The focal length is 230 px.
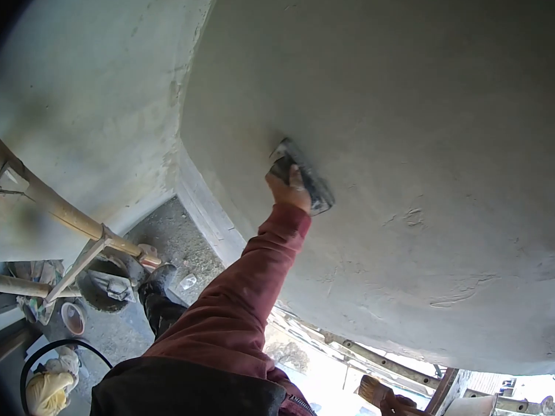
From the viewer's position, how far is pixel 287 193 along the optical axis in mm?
399

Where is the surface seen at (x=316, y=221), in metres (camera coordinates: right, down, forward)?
(0.089, 0.030, 0.513)

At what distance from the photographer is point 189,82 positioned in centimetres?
60.2

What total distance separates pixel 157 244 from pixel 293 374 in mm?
1565

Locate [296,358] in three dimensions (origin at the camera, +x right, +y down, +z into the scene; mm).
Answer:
(418, 4237, 5370)

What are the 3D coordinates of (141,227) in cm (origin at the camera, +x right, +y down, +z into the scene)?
(-129.1, 17.6, 184.8)

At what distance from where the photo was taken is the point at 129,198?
3.755ft

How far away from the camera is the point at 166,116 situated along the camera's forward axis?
2.376 feet

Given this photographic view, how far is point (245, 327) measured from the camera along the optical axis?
24.5 centimetres

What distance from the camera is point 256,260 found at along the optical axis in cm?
34.4

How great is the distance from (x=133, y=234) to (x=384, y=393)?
7.152 ft

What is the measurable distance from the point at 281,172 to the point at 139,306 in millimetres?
947

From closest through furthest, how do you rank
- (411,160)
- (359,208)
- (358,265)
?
(411,160), (359,208), (358,265)

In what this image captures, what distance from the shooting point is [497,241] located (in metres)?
0.195

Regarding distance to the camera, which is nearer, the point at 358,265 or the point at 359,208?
the point at 359,208

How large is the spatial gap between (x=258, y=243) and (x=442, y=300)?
1.207 feet

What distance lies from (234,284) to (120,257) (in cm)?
93.5

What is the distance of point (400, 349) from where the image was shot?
20.65 inches

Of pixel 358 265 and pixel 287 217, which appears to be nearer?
pixel 287 217

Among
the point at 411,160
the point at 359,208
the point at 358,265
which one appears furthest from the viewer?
the point at 358,265

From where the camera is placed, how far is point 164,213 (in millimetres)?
1963

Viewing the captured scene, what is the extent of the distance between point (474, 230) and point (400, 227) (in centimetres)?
12.9
